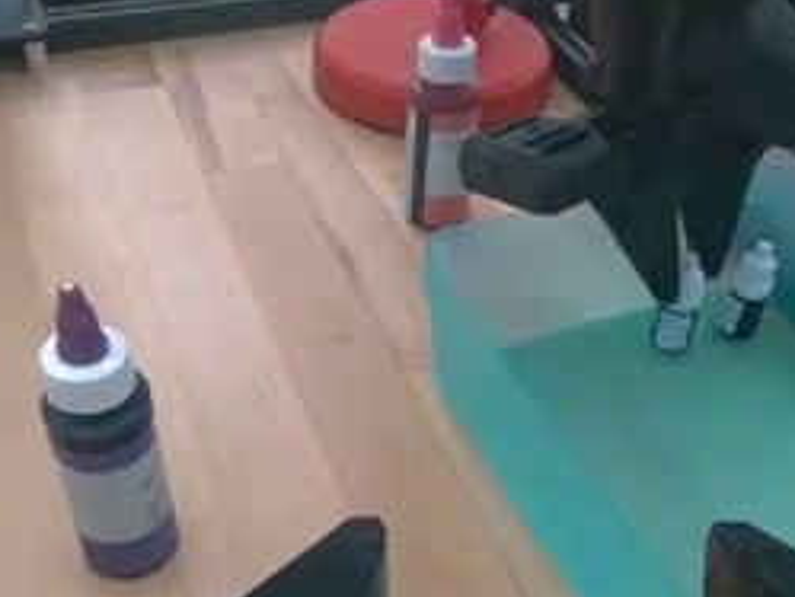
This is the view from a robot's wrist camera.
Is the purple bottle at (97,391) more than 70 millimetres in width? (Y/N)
N
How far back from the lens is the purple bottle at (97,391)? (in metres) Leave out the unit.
0.317
